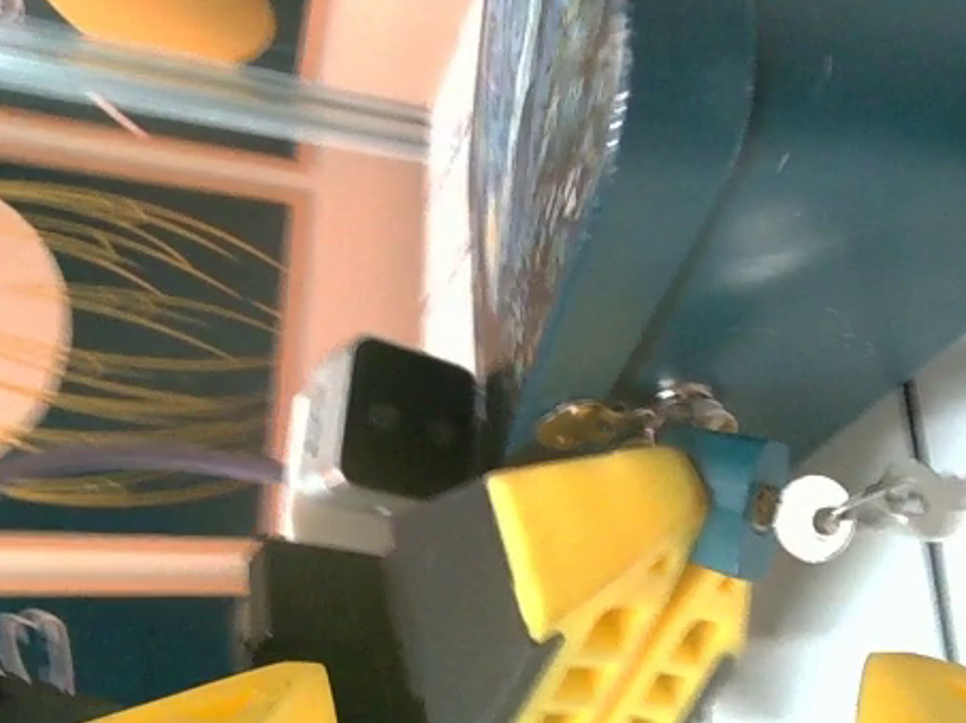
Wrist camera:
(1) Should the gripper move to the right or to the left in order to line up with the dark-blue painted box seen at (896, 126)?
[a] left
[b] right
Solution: b
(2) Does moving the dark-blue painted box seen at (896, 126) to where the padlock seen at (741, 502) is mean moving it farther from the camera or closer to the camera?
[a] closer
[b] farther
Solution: b
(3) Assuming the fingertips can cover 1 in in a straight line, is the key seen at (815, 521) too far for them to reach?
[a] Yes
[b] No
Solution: a
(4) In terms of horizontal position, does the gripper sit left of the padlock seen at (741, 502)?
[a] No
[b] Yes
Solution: b
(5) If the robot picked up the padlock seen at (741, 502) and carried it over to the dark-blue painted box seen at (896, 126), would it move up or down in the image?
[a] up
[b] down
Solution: a
